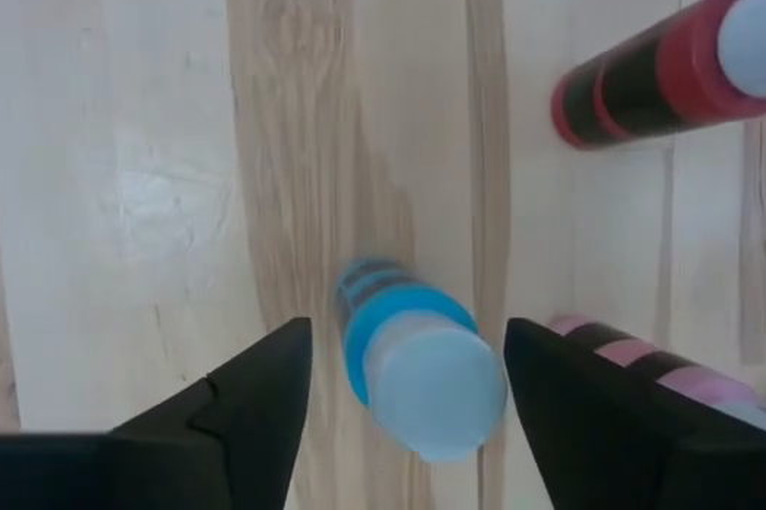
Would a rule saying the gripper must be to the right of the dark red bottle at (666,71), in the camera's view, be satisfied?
No.
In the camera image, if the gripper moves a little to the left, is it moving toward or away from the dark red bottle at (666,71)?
Away from.
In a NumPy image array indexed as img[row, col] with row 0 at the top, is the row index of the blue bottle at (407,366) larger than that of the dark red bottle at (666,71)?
Yes.
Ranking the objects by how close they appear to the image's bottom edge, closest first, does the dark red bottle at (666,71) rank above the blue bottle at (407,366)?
No.
